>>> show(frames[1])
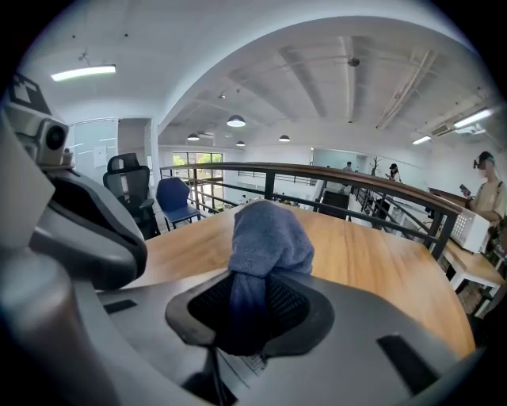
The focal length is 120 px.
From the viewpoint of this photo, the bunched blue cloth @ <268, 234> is 0.10 metres away.
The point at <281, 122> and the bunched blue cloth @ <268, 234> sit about 6.92 metres from each other.
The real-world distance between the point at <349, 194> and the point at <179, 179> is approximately 6.56 metres.
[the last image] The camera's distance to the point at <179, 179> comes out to 1.36 metres.
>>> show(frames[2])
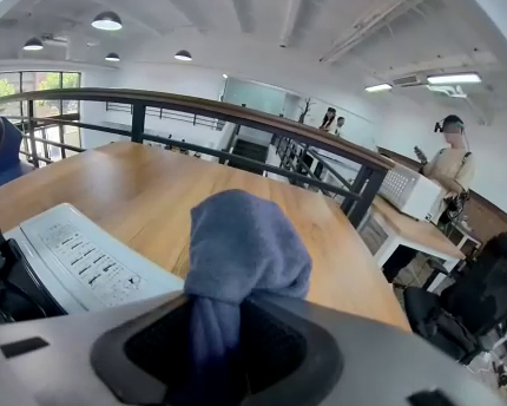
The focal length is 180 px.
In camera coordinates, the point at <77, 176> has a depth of 0.33 metres.
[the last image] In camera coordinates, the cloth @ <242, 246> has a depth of 0.10 metres.
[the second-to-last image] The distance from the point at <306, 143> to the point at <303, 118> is 1.18 metres.
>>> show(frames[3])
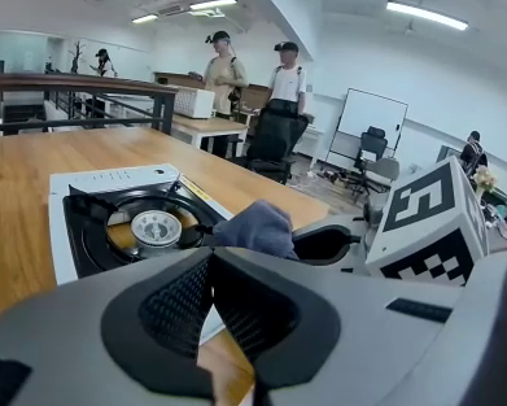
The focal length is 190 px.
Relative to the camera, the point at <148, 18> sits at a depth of 3.19 metres.
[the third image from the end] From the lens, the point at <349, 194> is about 4.81 metres away.
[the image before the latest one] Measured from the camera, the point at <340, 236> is 0.49 metres away.
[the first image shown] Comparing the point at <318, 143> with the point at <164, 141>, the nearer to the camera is the point at <164, 141>.
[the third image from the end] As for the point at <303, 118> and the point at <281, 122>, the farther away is the point at <281, 122>.
